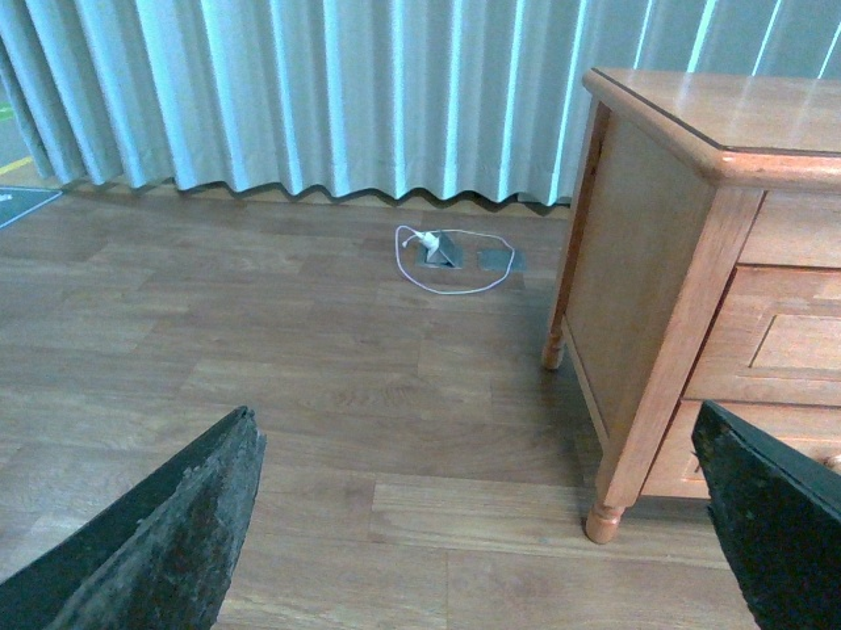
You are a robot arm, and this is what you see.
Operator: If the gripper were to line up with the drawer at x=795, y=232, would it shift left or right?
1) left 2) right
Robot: 2
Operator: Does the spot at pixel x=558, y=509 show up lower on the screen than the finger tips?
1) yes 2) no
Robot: 1
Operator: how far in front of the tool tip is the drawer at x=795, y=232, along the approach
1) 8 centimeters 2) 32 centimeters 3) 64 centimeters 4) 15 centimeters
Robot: 2
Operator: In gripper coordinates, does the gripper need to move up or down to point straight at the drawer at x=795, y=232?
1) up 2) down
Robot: 2
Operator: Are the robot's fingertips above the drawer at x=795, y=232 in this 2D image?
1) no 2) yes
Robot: 1
